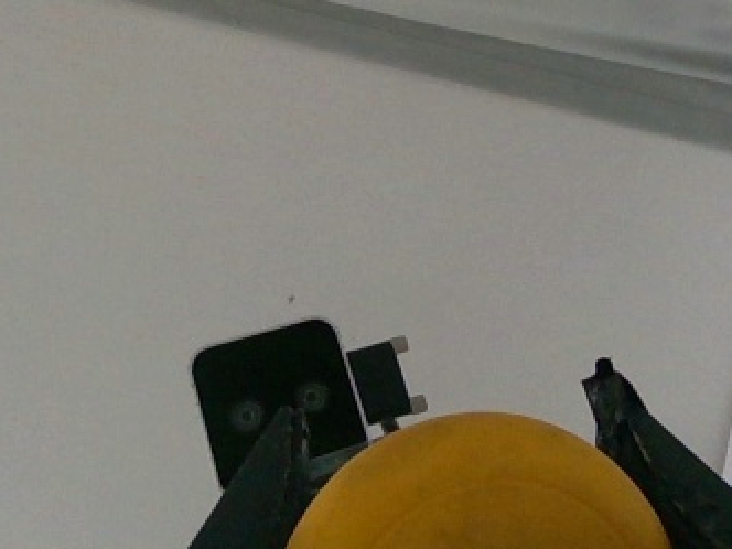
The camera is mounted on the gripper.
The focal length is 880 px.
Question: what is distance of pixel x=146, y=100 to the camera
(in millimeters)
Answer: 803 millimeters

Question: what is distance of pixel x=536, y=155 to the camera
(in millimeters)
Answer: 811 millimeters

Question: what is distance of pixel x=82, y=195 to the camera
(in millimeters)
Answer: 797 millimeters

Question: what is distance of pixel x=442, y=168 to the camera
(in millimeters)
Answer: 808 millimeters

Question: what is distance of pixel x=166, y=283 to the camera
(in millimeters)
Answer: 794 millimeters

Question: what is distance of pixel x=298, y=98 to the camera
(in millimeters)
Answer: 807 millimeters

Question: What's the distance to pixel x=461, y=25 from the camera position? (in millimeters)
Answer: 803 millimeters

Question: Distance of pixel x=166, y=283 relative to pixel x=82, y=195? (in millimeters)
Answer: 113 millimeters

